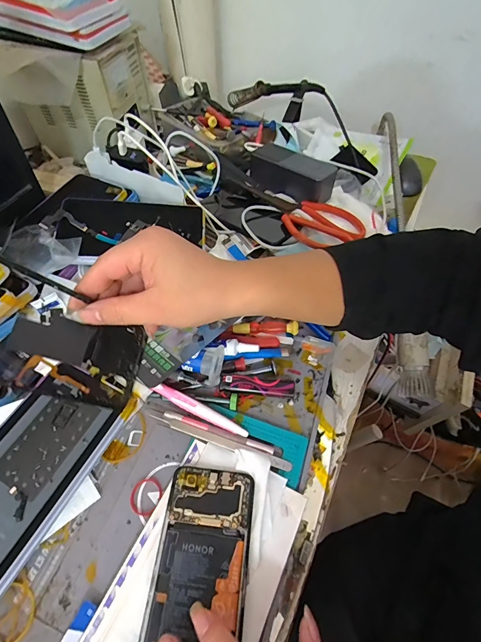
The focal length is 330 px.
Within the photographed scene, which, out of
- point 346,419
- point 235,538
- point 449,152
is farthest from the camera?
point 449,152

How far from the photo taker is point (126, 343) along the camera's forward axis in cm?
28.8

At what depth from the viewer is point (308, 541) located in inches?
11.59

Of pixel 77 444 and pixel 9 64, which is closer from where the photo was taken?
pixel 77 444

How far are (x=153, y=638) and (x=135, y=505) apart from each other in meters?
0.095

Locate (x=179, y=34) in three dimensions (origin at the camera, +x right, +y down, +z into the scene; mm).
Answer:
(-121, -570, 664)

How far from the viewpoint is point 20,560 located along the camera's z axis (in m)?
0.269

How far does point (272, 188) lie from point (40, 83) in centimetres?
36.6

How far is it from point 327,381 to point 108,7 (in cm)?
55.5

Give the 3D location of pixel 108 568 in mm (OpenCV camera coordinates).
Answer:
(-112, 209, 281)

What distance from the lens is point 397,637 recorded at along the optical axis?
13.68 inches

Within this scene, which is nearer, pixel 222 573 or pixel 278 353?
pixel 222 573

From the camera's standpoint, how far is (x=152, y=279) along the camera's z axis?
250mm

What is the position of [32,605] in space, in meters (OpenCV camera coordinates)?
(-0.168, 0.230, 0.269)

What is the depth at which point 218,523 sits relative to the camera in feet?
0.934

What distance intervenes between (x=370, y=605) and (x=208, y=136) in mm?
705

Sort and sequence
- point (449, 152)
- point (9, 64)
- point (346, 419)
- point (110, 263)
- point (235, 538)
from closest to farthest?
point (110, 263), point (235, 538), point (346, 419), point (9, 64), point (449, 152)

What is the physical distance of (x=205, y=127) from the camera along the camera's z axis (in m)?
0.580

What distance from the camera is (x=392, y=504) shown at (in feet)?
3.184

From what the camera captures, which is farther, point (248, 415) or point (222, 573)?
point (248, 415)

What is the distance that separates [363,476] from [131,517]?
35.23 inches

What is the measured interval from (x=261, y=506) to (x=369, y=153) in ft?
1.777

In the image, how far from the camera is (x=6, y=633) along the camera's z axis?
0.850 ft
